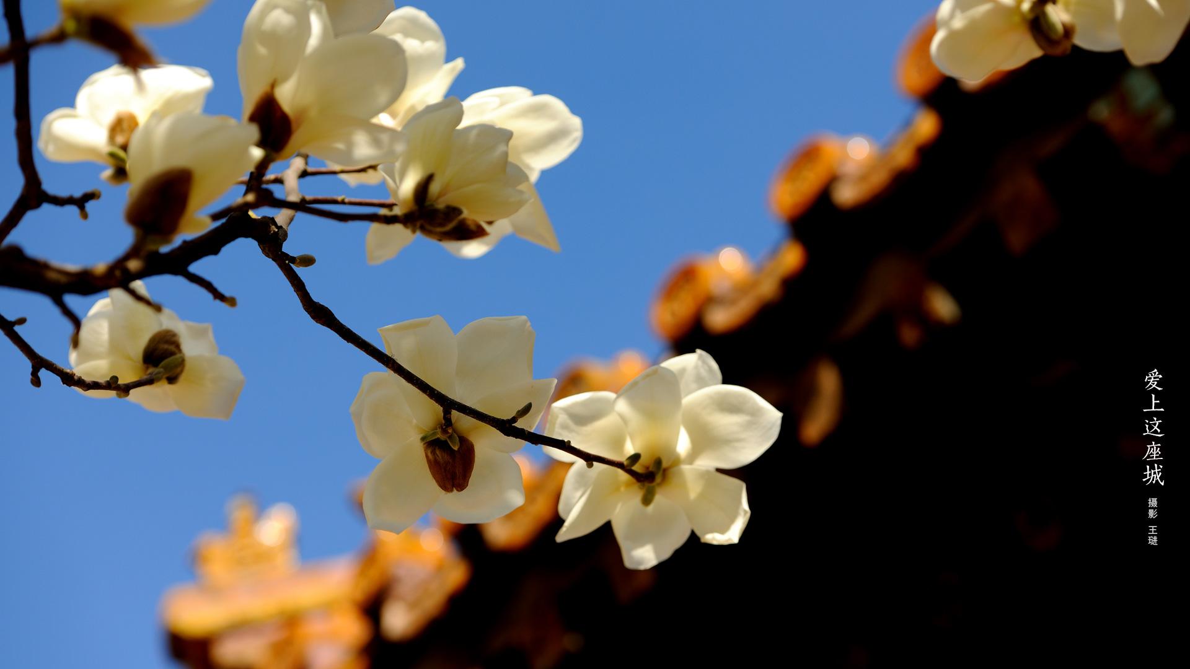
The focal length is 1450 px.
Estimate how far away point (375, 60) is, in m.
0.607
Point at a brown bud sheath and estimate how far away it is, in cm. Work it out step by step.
Location: (113, 39)
Edges: (72, 17), (156, 63)
Size in pixels = sqrt((156 - 72)^2 + (63 - 17)^2) = 96 px
Actual size: about 3.4 cm
Distance = focal length * actual size / size in pixels = 1450 * 3.4 / 96 = 51.4 cm
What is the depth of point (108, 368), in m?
0.729
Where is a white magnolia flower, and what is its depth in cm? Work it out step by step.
Location: (681, 446)
Edges: (562, 516), (764, 401)
Size in pixels = sqrt((764 - 562)^2 + (516 - 401)^2) = 232 px
Actual size: about 12.0 cm
Distance = focal length * actual size / size in pixels = 1450 * 12.0 / 232 = 75.0 cm
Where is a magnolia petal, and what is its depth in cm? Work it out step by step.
Location: (142, 91)
Edges: (75, 100), (213, 85)
Size in pixels = sqrt((213 - 75)^2 + (100 - 85)^2) = 139 px
Actual size: about 6.7 cm
Distance = focal length * actual size / size in pixels = 1450 * 6.7 / 139 = 69.9 cm
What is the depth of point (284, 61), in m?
0.604
